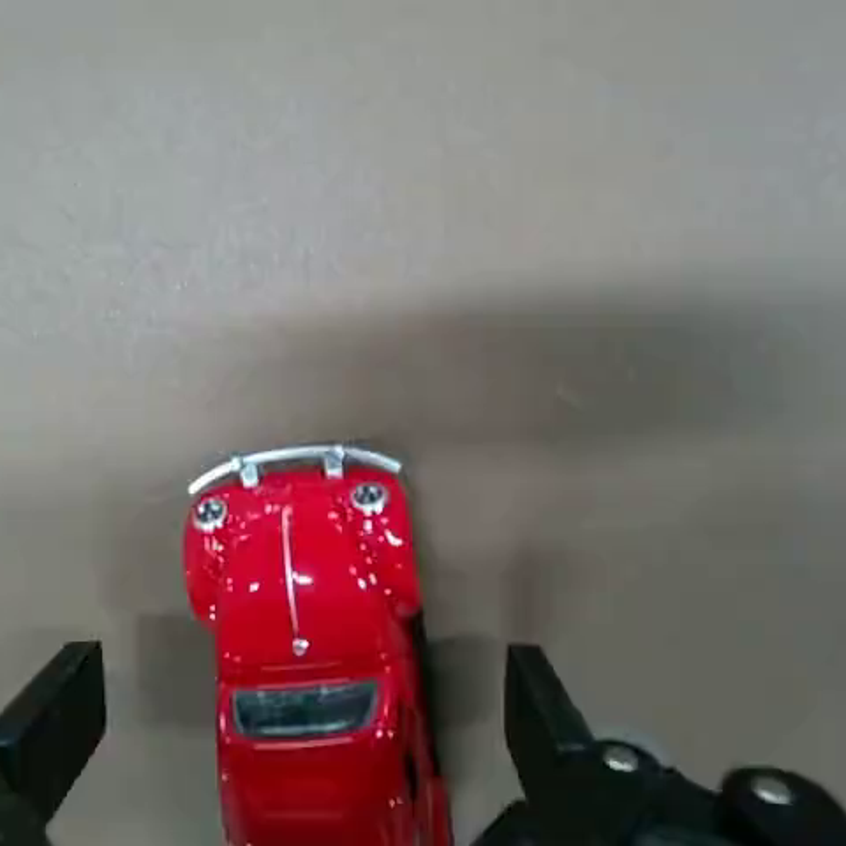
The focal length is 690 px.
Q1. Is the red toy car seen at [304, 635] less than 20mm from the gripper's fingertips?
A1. no

